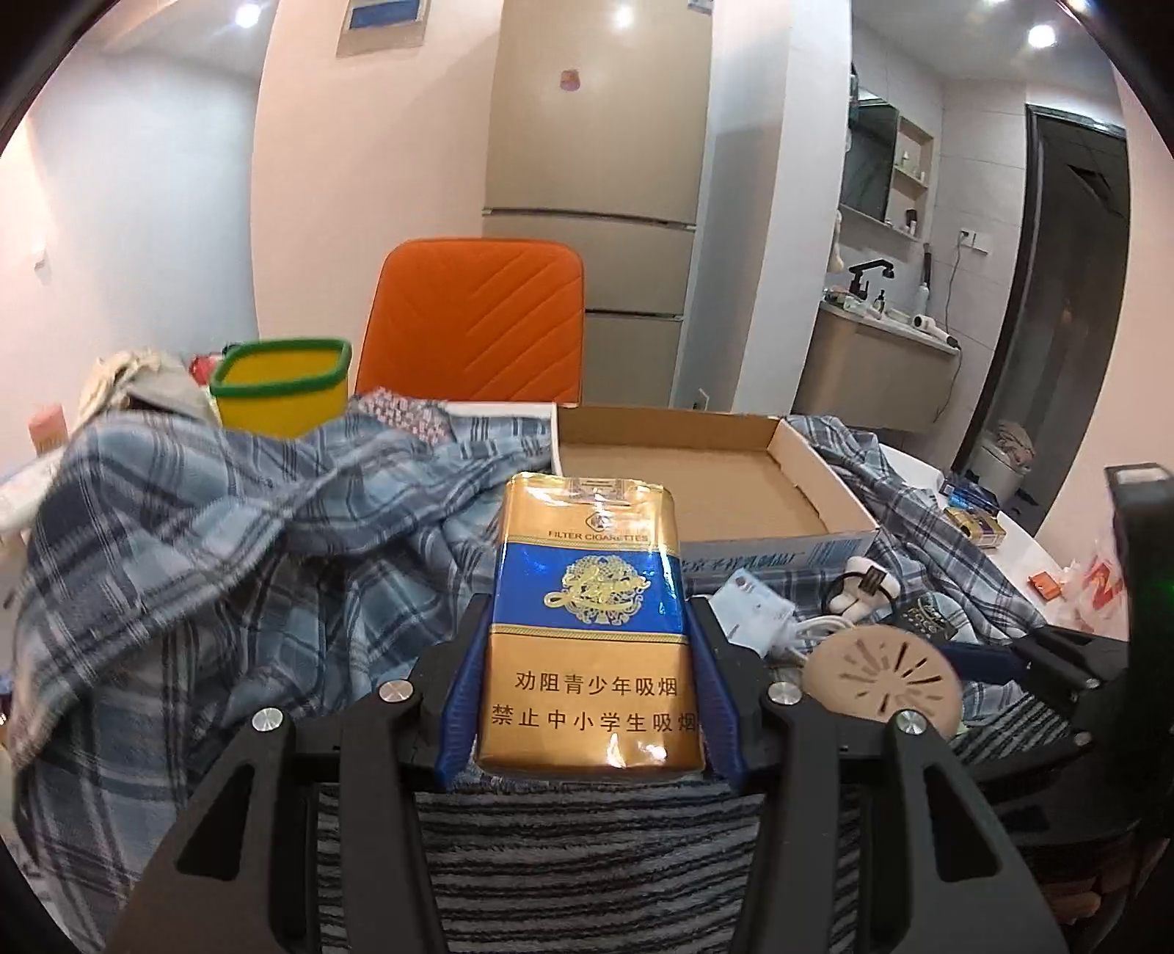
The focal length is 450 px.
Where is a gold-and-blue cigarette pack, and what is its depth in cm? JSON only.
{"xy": [588, 671], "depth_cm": 9.5}
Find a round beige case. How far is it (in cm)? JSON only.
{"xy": [874, 674], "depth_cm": 15.1}
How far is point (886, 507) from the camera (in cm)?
35.7
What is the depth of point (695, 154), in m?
0.843
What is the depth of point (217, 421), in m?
0.305
